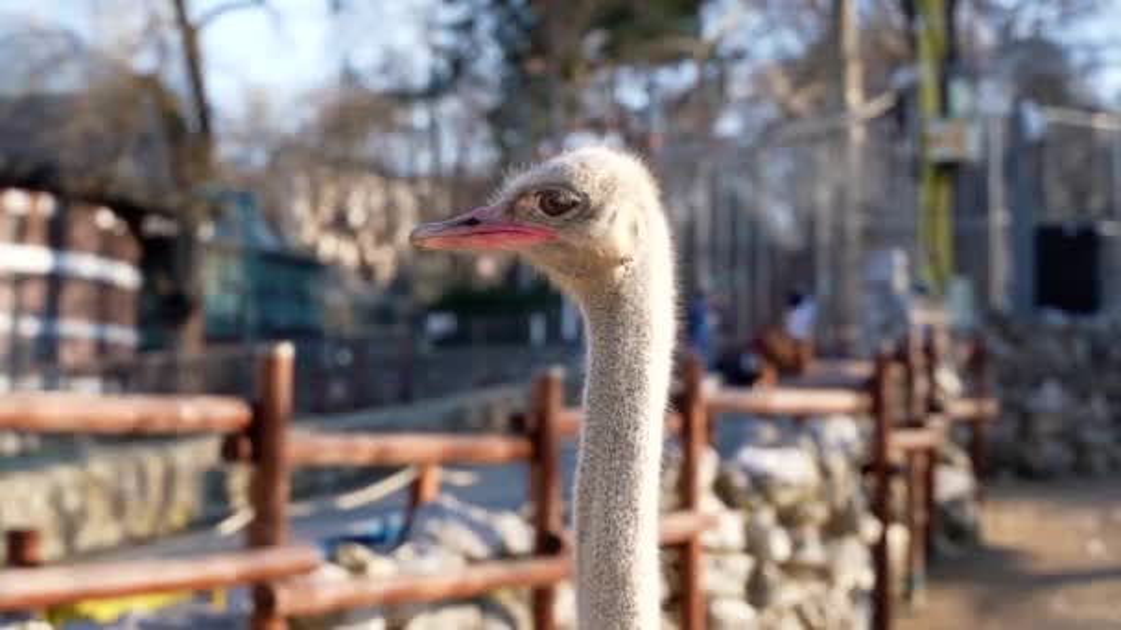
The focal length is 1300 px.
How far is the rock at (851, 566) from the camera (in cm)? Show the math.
Endpoints: (851, 535), (851, 590)
True size ~ 25.1 cm
Apparent size = 590 - 535 = 55 px
Depth = focal length * true size / apparent size = 1300 * 25.1 / 55 = 593.3 cm
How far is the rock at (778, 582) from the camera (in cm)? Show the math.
Endpoints: (747, 585), (803, 585)
True size ~ 22.7 cm
Apparent size = 803 - 747 = 56 px
Depth = focal length * true size / apparent size = 1300 * 22.7 / 56 = 527.0 cm
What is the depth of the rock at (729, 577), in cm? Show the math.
Endpoints: (704, 564), (754, 564)
True size ~ 20.1 cm
Apparent size = 754 - 704 = 50 px
Depth = focal length * true size / apparent size = 1300 * 20.1 / 50 = 522.6 cm
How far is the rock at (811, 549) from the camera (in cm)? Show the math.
Endpoints: (809, 525), (809, 567)
True size ~ 18.3 cm
Apparent size = 567 - 525 = 42 px
Depth = focal length * true size / apparent size = 1300 * 18.3 / 42 = 566.4 cm
